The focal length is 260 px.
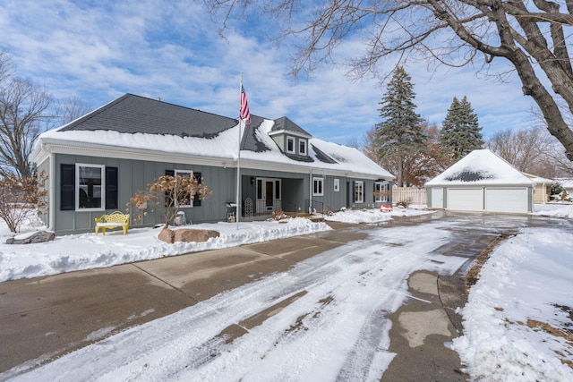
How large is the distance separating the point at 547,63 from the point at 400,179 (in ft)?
97.8

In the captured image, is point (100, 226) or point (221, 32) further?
point (100, 226)

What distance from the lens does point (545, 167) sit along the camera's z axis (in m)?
37.0

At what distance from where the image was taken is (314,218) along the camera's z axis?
45.2 feet

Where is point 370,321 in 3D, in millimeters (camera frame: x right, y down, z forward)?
(1054, 1646, 3314)

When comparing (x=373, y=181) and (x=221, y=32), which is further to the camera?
(x=373, y=181)

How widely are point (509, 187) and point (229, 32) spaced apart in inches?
991

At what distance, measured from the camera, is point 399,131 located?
2900 centimetres

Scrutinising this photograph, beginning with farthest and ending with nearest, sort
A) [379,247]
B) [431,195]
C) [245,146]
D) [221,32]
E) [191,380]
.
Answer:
[431,195]
[245,146]
[379,247]
[221,32]
[191,380]

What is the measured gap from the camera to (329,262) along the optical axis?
6.00 metres

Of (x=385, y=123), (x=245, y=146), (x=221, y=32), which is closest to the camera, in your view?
(x=221, y=32)

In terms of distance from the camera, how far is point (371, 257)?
644 cm

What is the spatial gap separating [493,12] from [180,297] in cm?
615

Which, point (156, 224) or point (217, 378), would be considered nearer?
point (217, 378)

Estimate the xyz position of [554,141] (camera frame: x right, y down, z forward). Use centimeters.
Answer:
(2200, -404, 2159)

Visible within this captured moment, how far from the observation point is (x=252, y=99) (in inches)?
516

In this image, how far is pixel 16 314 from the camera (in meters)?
3.43

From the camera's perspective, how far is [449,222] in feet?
46.8

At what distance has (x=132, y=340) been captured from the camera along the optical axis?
9.33 ft

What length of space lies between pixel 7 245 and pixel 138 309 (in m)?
5.82

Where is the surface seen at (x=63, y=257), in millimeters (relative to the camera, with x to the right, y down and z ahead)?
(-4595, 1363, 5414)

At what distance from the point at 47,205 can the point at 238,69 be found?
8.22m

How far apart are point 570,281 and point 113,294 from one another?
783 centimetres
